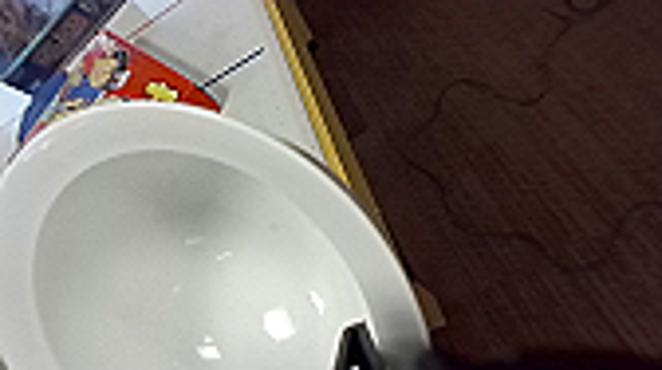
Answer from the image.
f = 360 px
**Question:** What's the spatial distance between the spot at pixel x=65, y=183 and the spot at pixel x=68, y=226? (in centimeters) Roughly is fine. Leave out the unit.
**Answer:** 2

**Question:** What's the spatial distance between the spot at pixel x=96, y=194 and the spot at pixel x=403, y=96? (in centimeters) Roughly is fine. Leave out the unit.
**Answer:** 116

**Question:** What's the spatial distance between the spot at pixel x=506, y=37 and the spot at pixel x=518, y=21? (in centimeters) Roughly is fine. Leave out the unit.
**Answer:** 6

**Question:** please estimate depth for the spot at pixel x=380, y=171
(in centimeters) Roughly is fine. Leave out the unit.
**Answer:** 120

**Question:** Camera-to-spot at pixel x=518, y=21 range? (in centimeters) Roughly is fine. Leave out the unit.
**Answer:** 108

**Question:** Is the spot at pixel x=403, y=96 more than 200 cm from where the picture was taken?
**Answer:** No.

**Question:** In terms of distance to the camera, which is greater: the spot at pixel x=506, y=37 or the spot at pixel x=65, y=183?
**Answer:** spot at pixel x=506, y=37

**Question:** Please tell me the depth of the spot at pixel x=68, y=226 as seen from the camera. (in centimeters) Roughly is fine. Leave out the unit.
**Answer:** 14

